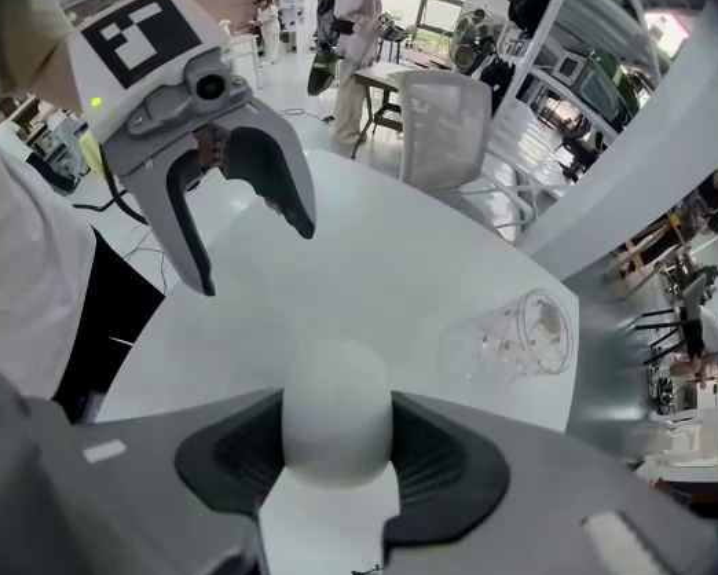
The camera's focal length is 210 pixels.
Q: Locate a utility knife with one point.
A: This image doesn't seem to have a utility knife in it.
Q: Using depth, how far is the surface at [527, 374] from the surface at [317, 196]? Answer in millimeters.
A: Roughly 363 millimeters in a straight line.
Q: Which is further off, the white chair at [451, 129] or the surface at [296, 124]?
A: The surface at [296, 124] is the farther one.
